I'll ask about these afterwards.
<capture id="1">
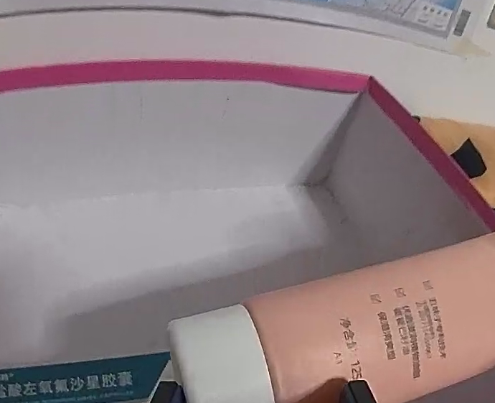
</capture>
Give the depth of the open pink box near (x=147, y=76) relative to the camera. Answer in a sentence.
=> In camera coordinates, the open pink box near (x=147, y=76) has a depth of 25.2 centimeters.
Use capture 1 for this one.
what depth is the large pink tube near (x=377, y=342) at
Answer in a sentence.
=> The camera is separated from the large pink tube near (x=377, y=342) by 12.0 centimeters.
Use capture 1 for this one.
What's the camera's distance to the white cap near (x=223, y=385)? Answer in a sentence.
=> The camera sees the white cap near (x=223, y=385) at a depth of 10.8 centimeters.
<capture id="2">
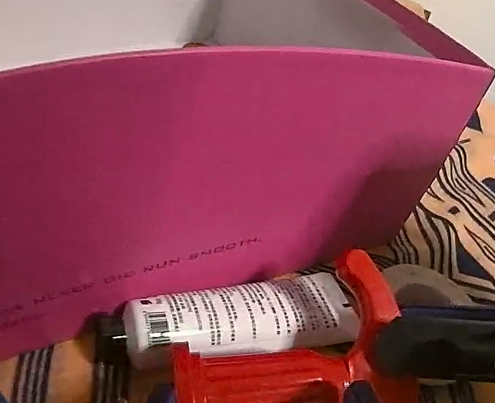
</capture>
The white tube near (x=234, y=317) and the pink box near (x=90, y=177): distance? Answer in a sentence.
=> As the crow flies, the white tube near (x=234, y=317) to the pink box near (x=90, y=177) is 7.3 centimeters.
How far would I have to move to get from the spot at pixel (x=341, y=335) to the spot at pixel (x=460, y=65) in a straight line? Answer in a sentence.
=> The distance separating the spot at pixel (x=341, y=335) and the spot at pixel (x=460, y=65) is roughly 11.3 centimeters.
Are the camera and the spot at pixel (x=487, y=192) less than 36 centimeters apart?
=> Yes
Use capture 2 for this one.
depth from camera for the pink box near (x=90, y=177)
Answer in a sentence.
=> The depth of the pink box near (x=90, y=177) is 10.4 centimeters.
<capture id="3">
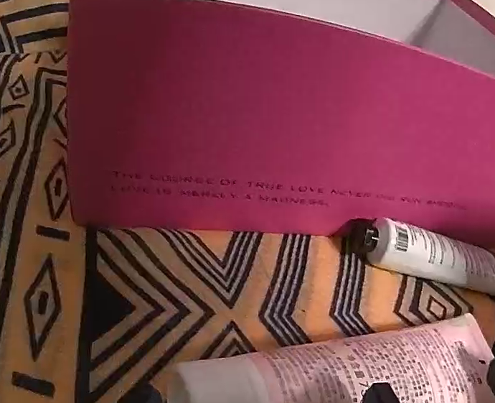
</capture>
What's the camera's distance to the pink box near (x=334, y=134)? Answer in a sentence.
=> The pink box near (x=334, y=134) sits 17.3 centimeters from the camera.
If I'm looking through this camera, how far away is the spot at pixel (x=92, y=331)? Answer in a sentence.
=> Judging by eye, the spot at pixel (x=92, y=331) is 14.9 centimeters from the camera.
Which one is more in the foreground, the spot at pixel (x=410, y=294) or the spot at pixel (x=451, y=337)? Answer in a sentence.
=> The spot at pixel (x=410, y=294) and the spot at pixel (x=451, y=337) differ in depth, and the closer of them is the spot at pixel (x=451, y=337).
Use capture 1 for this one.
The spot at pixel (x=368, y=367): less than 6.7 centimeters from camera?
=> No
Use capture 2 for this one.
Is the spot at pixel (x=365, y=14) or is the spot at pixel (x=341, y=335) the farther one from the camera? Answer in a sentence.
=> Looking at the spot at pixel (x=365, y=14) and the spot at pixel (x=341, y=335), the one further back is the spot at pixel (x=365, y=14).
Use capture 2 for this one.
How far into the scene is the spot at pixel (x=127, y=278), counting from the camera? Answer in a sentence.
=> Measured from the camera, the spot at pixel (x=127, y=278) is 13.8 centimeters away.
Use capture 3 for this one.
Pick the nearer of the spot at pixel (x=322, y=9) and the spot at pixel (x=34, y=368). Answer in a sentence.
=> Between the spot at pixel (x=34, y=368) and the spot at pixel (x=322, y=9), the nearer to the camera turns out to be the spot at pixel (x=34, y=368).
